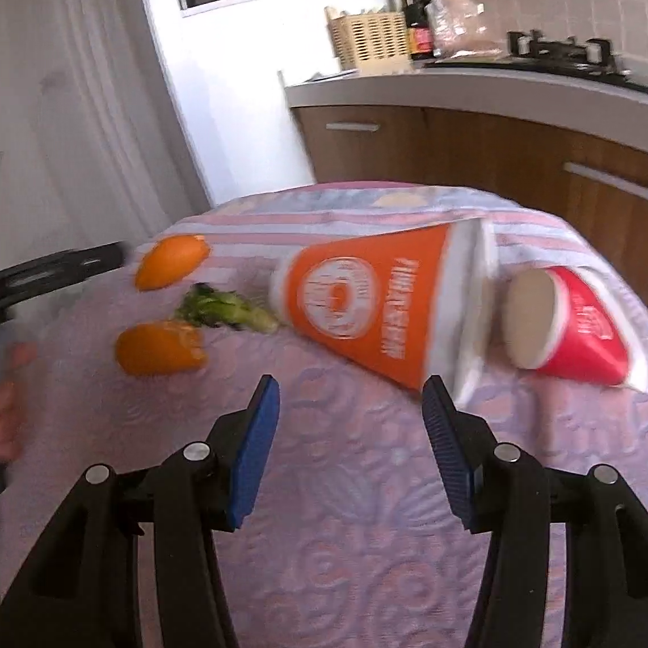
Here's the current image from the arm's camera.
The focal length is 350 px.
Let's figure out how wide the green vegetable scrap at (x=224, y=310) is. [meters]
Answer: roughly 0.027 meters
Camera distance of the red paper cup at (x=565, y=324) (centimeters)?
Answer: roughly 13.6 centimeters
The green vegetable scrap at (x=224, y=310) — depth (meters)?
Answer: roughly 0.241 meters
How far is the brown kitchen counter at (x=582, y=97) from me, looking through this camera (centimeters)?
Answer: roughly 25.4 centimeters
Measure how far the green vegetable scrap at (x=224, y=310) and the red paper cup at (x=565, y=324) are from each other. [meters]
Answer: roughly 0.214 meters
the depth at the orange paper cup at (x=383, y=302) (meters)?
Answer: roughly 0.165 meters
